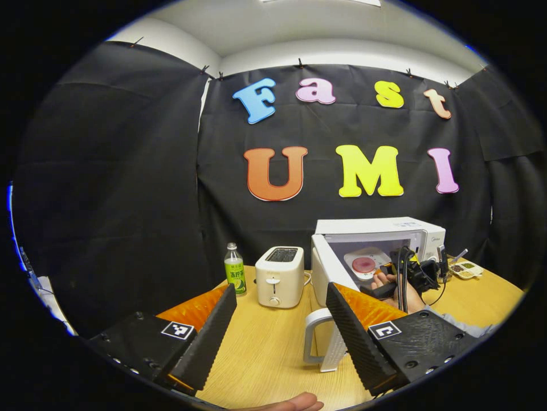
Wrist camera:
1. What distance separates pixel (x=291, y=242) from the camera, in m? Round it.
About 0.83 m from the camera.
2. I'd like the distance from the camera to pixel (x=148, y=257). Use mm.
That's 641 mm.
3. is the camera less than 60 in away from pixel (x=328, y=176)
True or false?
true
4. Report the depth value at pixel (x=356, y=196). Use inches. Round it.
Pixel (x=356, y=196) sits about 31 in away.
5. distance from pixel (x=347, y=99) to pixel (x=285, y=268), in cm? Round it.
Somewhere around 97 cm.
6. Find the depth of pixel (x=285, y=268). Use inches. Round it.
Close to 17 in.
